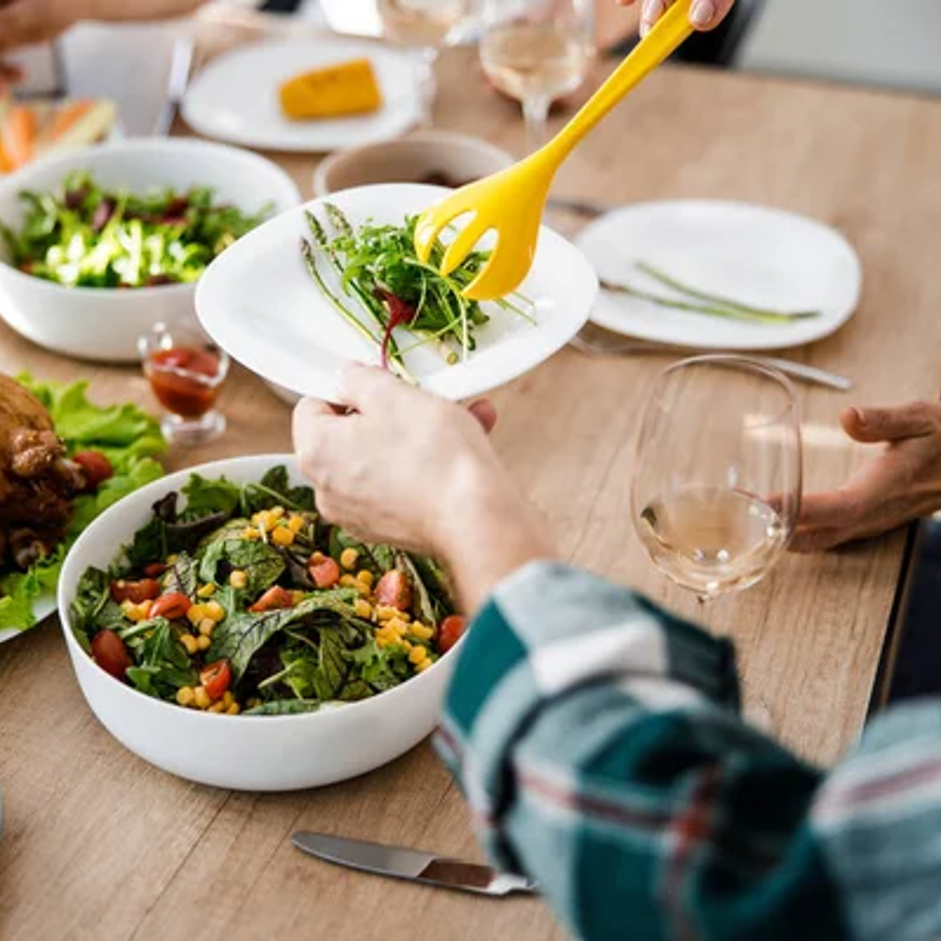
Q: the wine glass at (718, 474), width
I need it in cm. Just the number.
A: 9.1
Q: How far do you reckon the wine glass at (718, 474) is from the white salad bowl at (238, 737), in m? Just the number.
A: 0.304
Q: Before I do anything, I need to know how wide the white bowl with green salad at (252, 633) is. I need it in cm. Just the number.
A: 21.9
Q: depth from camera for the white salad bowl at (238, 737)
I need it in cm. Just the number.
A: 115.1
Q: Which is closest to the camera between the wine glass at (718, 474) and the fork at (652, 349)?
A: wine glass
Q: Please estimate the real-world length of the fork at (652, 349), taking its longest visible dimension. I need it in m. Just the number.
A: 0.202
